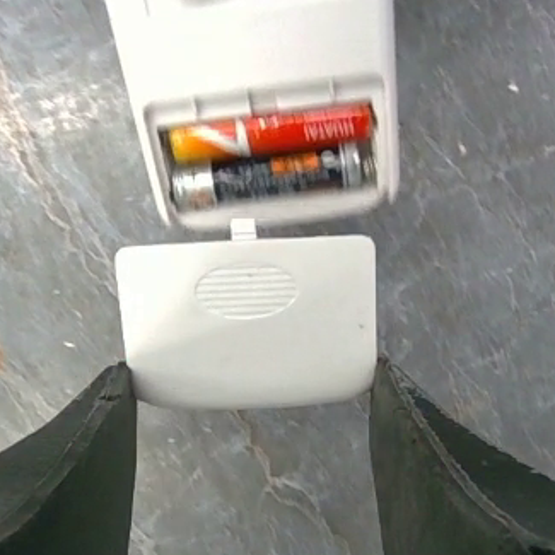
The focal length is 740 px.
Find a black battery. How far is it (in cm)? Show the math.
Location: (328, 169)
Edges: (170, 190), (373, 162)
Apparent size = √((373 - 170)² + (190 - 162)²) = 205 px
Physical size ≈ 4.3 cm
Distance = focal length · physical size / apparent size = 740 · 4.3 / 205 = 15.5 cm
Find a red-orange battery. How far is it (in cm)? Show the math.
Location: (279, 132)
Edges: (167, 146), (373, 121)
Apparent size = √((373 - 167)² + (146 - 121)²) = 208 px
Physical size ≈ 4.2 cm
Distance = focal length · physical size / apparent size = 740 · 4.2 / 208 = 14.9 cm
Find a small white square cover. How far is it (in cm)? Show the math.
Location: (248, 311)
Edges: (124, 329), (374, 319)
Apparent size = √((374 - 124)² + (329 - 319)²) = 250 px
Physical size ≈ 4.8 cm
Distance = focal length · physical size / apparent size = 740 · 4.8 / 250 = 14.2 cm
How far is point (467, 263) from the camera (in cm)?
23.6
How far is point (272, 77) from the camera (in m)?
0.142
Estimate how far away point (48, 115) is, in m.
0.227
